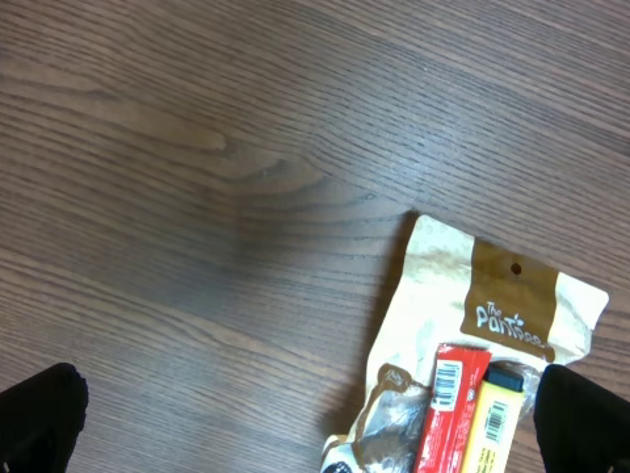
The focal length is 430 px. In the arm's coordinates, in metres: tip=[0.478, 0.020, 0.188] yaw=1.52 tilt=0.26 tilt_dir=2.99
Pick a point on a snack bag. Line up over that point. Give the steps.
Snack bag: at (482, 297)
Where the gripper would land: (292, 232)
Error right in the picture ≈ 0.117 m
Error up in the picture ≈ -0.033 m
Picture right, in the arm's axes = (cos(yaw), sin(yaw)) = (cos(1.52), sin(1.52)) = (0.051, 0.999)
Picture up, in the arm's axes = (-sin(yaw), cos(yaw)) = (-0.999, 0.051)
Move = error right × picture right + error up × picture up = 0.117 × (0.051, 0.999) + (-0.033) × (-0.999, 0.051) = (0.039, 0.115) m
New position = tip + move = (0.478, 0.020) + (0.039, 0.115) = (0.517, 0.135) m
Distance to move = √(0.039² + 0.115²) = 0.121 m
Already lined up (within 0.02 m)? 0.121 ≥ 0.02, so no
